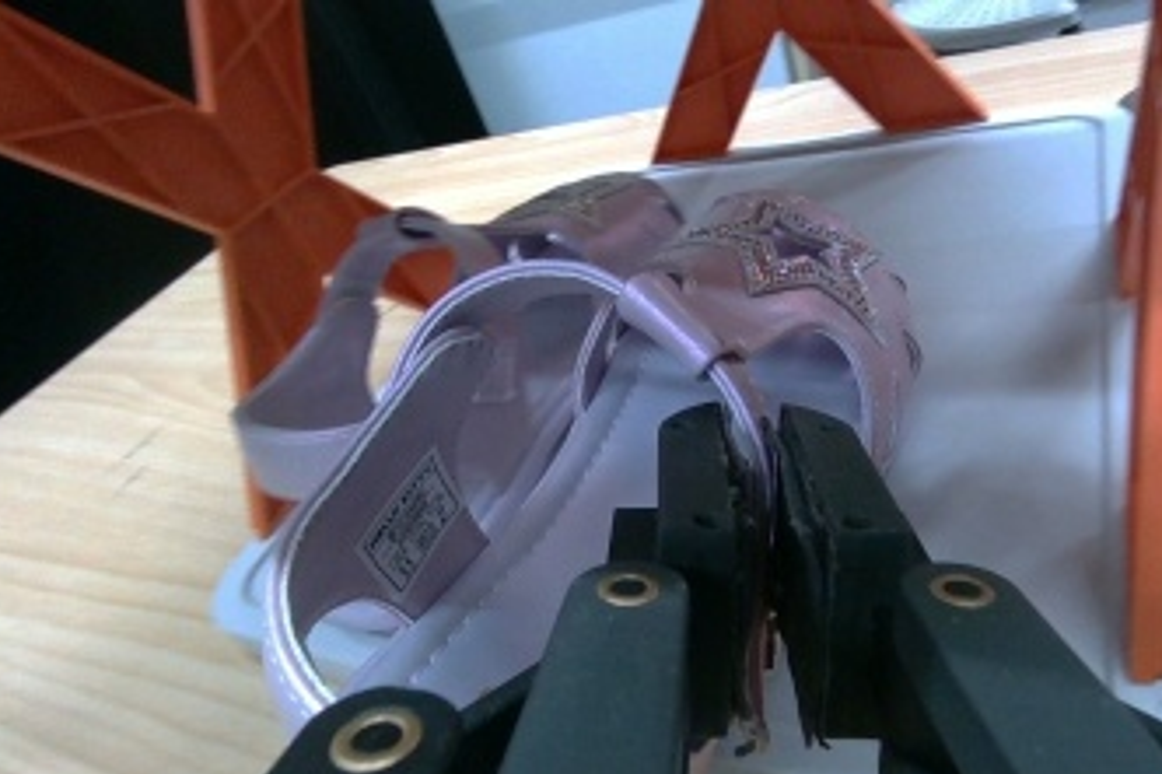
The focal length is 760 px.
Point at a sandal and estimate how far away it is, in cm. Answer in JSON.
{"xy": [761, 309], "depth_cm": 12.8}
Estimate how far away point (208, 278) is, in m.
0.464
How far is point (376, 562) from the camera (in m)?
0.141
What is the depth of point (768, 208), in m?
0.161
